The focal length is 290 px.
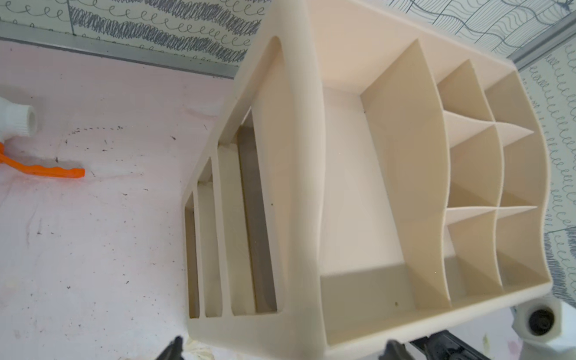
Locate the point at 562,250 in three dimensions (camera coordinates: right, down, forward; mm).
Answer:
(551, 133, 588)

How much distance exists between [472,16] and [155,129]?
539 millimetres

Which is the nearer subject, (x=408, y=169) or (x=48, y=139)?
(x=408, y=169)

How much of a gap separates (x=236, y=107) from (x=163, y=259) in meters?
0.217

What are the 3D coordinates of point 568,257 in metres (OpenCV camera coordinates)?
(0.556, 0.145, 0.581)

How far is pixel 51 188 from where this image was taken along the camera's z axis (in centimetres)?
30.1

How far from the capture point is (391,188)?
0.701ft

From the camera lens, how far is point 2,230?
0.270 m

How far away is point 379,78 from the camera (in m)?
0.225

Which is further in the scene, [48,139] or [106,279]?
[48,139]

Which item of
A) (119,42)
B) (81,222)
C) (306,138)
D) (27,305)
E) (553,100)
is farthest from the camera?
(553,100)

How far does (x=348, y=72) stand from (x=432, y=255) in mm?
131

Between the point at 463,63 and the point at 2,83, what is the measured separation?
45.0cm

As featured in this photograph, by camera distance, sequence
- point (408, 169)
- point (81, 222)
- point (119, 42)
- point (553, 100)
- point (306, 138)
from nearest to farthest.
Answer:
point (306, 138), point (408, 169), point (81, 222), point (119, 42), point (553, 100)

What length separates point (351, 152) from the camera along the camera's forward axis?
0.217 meters

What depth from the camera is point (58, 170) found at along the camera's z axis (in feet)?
0.964

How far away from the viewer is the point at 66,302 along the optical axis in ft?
0.894

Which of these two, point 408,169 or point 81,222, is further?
point 81,222

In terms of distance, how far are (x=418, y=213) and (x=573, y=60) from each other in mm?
650

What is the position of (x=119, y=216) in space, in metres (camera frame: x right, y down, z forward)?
(-0.188, 0.038, 0.321)

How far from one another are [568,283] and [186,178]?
74.3 centimetres

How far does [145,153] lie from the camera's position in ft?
1.180

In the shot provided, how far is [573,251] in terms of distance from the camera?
1.883 feet
